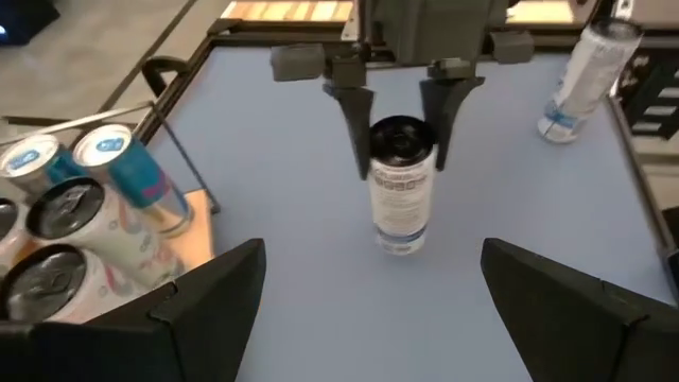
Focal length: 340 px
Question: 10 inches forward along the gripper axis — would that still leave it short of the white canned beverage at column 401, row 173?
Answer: No.

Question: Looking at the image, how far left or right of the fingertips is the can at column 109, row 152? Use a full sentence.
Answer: The lateral shift required before the jaws line up with the can at column 109, row 152 is 8.6 inches to the left.

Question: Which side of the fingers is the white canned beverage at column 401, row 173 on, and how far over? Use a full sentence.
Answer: To be in line with the white canned beverage at column 401, row 173, the fingertips should slide 1.4 inches to the right.

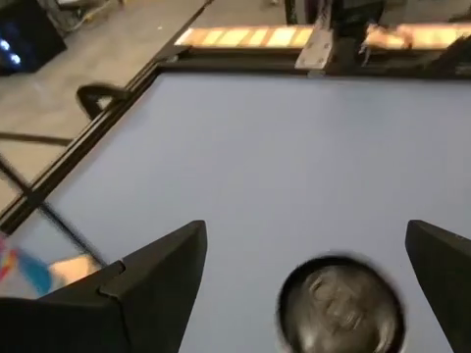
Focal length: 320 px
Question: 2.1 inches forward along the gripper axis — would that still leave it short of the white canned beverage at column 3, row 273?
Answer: Yes.

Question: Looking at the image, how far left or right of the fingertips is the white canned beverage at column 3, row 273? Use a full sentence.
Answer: The lateral shift required before the jaws line up with the white canned beverage at column 3, row 273 is 8.1 inches to the left.

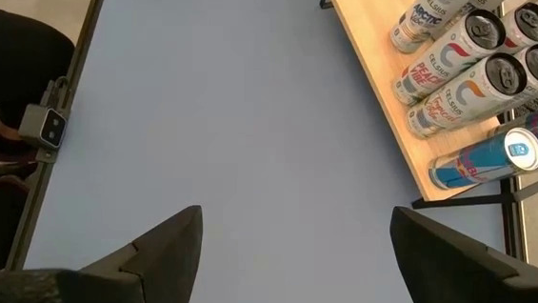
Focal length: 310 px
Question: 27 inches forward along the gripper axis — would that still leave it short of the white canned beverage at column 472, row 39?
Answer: No.

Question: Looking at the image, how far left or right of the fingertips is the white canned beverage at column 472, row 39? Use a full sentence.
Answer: The lateral shift required before the jaws line up with the white canned beverage at column 472, row 39 is 8.6 inches to the right.

